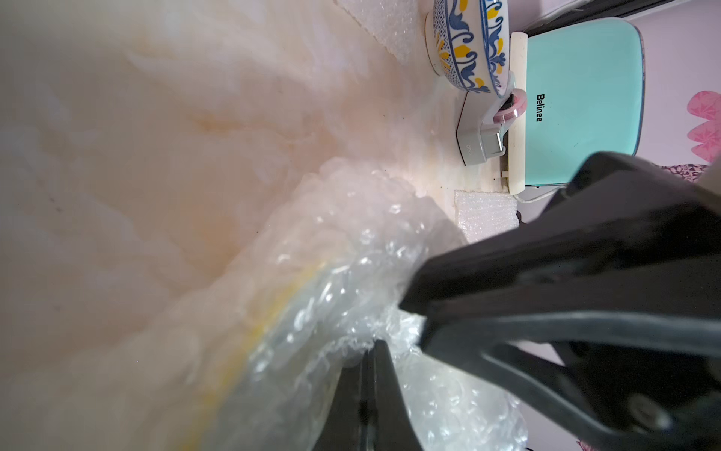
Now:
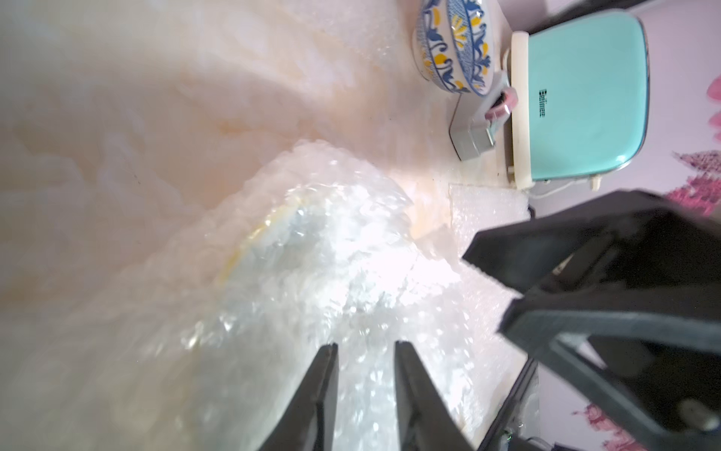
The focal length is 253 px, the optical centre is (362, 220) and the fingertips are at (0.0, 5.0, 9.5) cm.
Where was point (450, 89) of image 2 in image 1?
[467, 87]
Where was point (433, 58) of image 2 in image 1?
[453, 50]
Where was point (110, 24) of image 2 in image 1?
out of view
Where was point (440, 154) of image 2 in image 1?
[447, 159]
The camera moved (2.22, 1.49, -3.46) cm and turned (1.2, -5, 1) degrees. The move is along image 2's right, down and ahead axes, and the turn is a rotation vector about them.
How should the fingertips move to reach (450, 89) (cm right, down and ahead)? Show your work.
Match in image 1: (467, 87)
Lens distortion: small
Without the rotation = (467, 87) rotated by (-1.2, 5, -1) degrees = (490, 86)
Shift in x = 490 - 450 = 40 px
Pixels from centre = 490 - 362 = 128 px
Depth = (focal length * move right - pixels from centre * move ahead) / shift = (253 * 2.22 - 128 * (-3.46)) / 40 = (561.66 - (-442.88)) / 40 = 1004.54 / 40 = 25.1 cm
Right of the camera ~ 8.7 cm
Down from the camera ~ -12.1 cm
From the fingertips = (right, down, depth) - fingertips = (8.7, -12.1, 25.1) - (0.0, 5.0, 9.5) = (8.7, -17.1, 15.6) cm
If I closed now, would that point be between the fingertips? no
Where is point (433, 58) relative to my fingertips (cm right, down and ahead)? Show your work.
Match in image 1: (453, 50)
Lens distortion: small
Without the rotation = (453, 50) rotated by (-1.2, 5, -1) degrees = (474, 50)
Shift in x = 474 - 433 = 41 px
Pixels from centre = 474 - 362 = 112 px
Depth = (focal length * move right - pixels from centre * move ahead) / shift = (253 * 2.22 - 112 * (-3.46)) / 41 = (561.66 - (-387.52)) / 41 = 949.18 / 41 = 23.2 cm
Right of the camera ~ 6.5 cm
Down from the camera ~ -13.9 cm
From the fingertips = (right, down, depth) - fingertips = (6.5, -13.9, 23.2) - (0.0, 5.0, 9.5) = (6.5, -18.9, 13.7) cm
If I closed now, would that point be between the fingertips? no
